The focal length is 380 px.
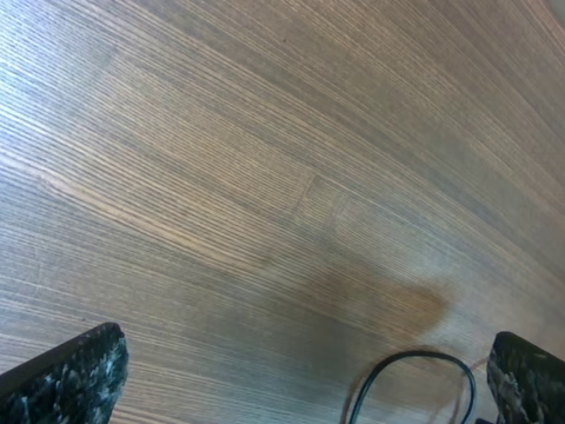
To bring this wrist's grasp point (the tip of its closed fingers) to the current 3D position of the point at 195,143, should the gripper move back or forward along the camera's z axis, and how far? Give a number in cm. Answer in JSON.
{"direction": "forward", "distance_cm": 18.2}

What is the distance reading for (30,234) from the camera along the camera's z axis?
0.822 ft

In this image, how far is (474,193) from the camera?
37.7 cm

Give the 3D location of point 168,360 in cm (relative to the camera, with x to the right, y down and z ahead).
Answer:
(-8.4, 11.2, 29.2)

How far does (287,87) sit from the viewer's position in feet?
0.965

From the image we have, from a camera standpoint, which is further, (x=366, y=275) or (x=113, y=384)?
(x=366, y=275)

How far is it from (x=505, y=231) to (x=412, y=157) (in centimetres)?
15.6

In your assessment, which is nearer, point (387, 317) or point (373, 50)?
point (373, 50)

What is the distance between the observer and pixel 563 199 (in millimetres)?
428

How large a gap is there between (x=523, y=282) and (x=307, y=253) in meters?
0.283

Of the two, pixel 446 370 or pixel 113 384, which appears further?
pixel 446 370

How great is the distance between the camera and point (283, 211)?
1.007 feet

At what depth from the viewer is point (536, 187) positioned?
40.7 cm

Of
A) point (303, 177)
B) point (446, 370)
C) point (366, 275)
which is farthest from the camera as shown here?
point (446, 370)

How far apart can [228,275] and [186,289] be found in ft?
0.107

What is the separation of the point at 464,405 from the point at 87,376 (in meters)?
0.456

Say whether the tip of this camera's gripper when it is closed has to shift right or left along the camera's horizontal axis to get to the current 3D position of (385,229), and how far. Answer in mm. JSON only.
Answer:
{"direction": "right", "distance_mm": 88}

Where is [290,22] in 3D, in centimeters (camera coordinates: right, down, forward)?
(0.6, -14.3, 28.8)

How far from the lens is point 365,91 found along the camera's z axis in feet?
1.040

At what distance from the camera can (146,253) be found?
276 millimetres

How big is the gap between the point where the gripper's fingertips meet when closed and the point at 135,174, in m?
0.210

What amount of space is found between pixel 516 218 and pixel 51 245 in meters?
0.434

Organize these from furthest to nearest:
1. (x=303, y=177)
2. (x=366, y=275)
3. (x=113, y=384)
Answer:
(x=366, y=275)
(x=303, y=177)
(x=113, y=384)

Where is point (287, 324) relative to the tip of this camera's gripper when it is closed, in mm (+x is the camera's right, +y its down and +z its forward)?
(-2, 61, 227)

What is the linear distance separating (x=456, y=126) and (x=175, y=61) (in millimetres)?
257

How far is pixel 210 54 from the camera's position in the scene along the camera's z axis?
0.272 meters

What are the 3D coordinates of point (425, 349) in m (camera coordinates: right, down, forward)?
(0.148, 0.142, 0.382)
